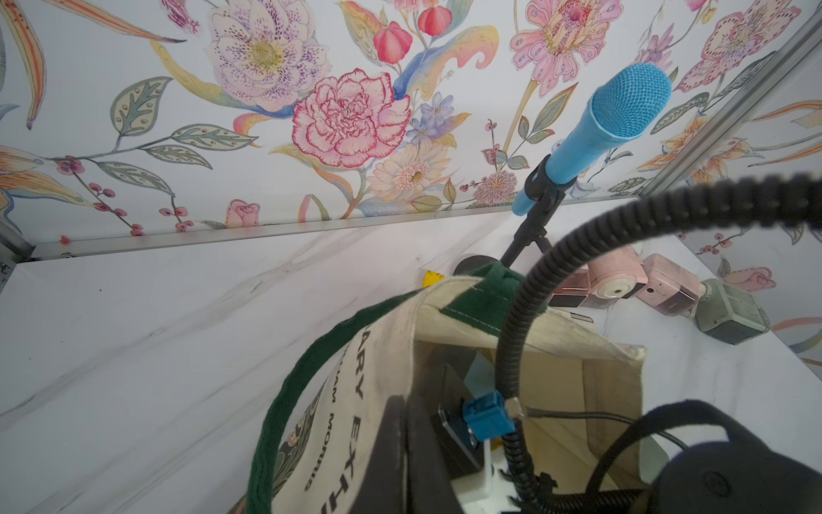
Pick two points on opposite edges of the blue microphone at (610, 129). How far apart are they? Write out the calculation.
Real size ≈ 4.0 cm
Opposite edges: (586, 108), (625, 142)
Apparent size = √((625 - 586)² + (142 - 108)²) = 52 px
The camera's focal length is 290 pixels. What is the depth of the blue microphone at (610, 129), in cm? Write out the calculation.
Depth = focal length × real size / apparent size = 290 × 4.0 / 52 = 22.3 cm
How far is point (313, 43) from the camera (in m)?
0.30
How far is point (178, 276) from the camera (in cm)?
37.5
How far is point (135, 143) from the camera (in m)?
0.33
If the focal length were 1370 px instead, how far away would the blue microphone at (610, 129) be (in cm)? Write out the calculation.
Depth = focal length × real size / apparent size = 1370 × 4.0 / 52 = 105.4 cm
